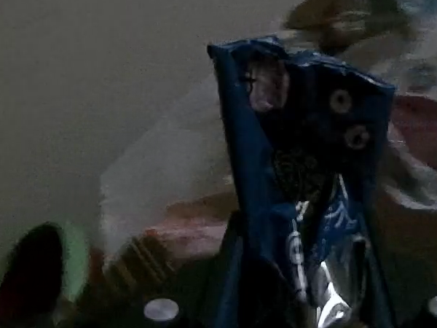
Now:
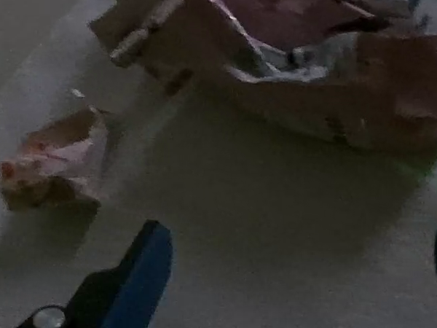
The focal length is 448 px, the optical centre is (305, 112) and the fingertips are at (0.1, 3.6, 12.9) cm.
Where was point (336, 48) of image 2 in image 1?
out of view
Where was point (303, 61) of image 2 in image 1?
out of view
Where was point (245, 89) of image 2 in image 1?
[403, 210]
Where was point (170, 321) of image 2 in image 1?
out of view
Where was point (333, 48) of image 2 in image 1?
out of view
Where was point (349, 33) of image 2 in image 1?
out of view
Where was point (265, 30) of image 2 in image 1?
[422, 150]
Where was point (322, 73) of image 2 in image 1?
out of view
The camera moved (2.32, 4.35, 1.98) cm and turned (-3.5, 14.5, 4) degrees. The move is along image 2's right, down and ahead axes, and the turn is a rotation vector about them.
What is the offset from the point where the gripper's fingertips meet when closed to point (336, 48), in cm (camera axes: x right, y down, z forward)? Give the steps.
Match in image 1: out of view, so can't triangulate
Depth by eye ≈ 18.5 cm
Right of the camera = (x - centre x) * depth / focal length = (336 - 305) * 18.5 / 448 = 1.3 cm
Down from the camera = (y - centre y) * depth / focal length = (48 - 112) * 18.5 / 448 = -2.6 cm
From the fingertips = (right, down, depth) - fingertips = (1.3, -2.6, 18.5) - (0.1, 3.6, 12.9) = (1.2, -6.2, 5.6) cm
Would closing now pinch that exact spot? no
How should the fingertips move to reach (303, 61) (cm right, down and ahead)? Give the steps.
Match in image 1: out of view, so can't triangulate
Depth by eye ≈ 19.7 cm
Right of the camera = (x - centre x) * depth / focal length = (303 - 305) * 19.7 / 448 = -0.1 cm
Down from the camera = (y - centre y) * depth / focal length = (61 - 112) * 19.7 / 448 = -2.2 cm
From the fingertips = (right, down, depth) - fingertips = (-0.1, -2.2, 19.7) - (0.1, 3.6, 12.9) = (-0.2, -5.8, 6.8) cm
Would closing now pinch that exact spot? no
